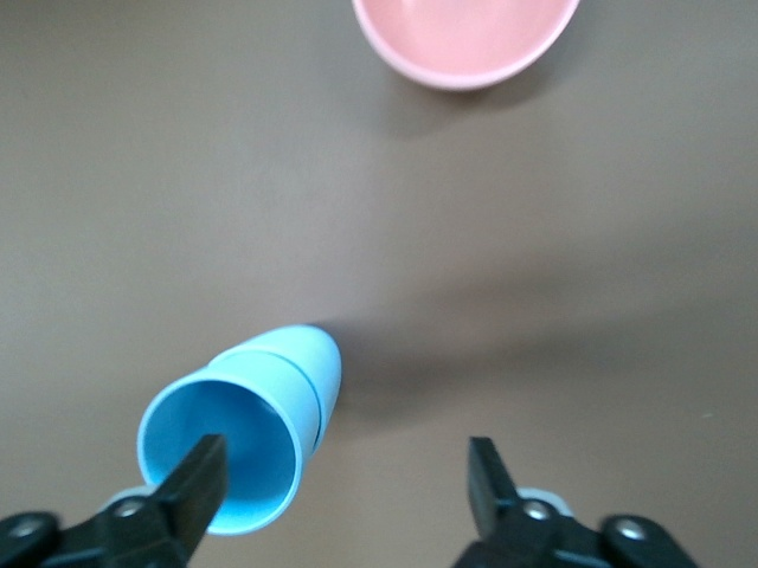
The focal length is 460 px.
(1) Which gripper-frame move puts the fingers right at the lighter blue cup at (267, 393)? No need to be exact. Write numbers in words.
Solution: Thirty-nine millimetres left, eight millimetres up, thirty-eight millimetres forward.
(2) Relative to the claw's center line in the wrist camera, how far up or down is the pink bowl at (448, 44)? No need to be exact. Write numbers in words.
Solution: Two hundred four millimetres up.
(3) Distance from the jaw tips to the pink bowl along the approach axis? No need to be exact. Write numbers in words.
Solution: One hundred sixty-five millimetres.
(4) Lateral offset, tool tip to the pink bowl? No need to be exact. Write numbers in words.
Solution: Fifty-seven millimetres right.
